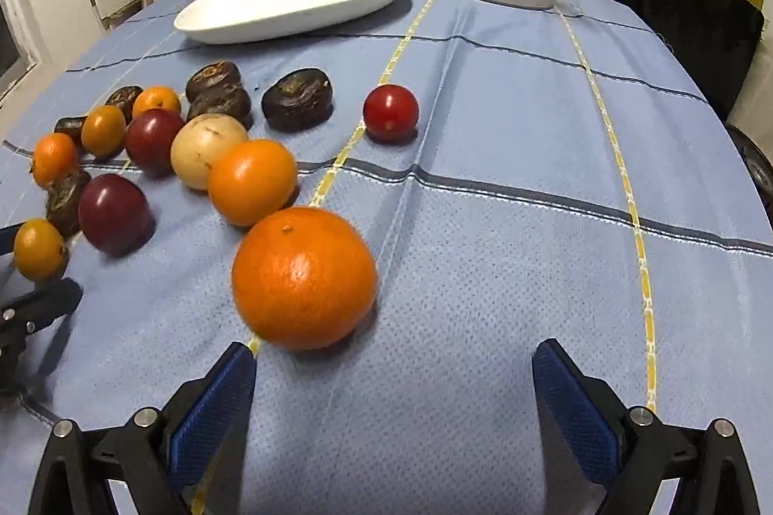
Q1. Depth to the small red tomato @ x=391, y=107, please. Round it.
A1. 15 cm

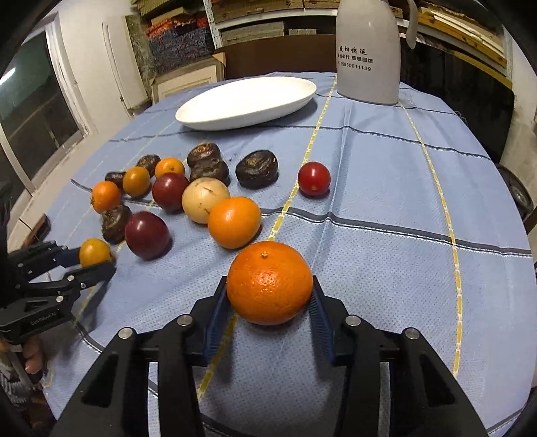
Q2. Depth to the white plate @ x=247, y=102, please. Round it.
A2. 35 cm

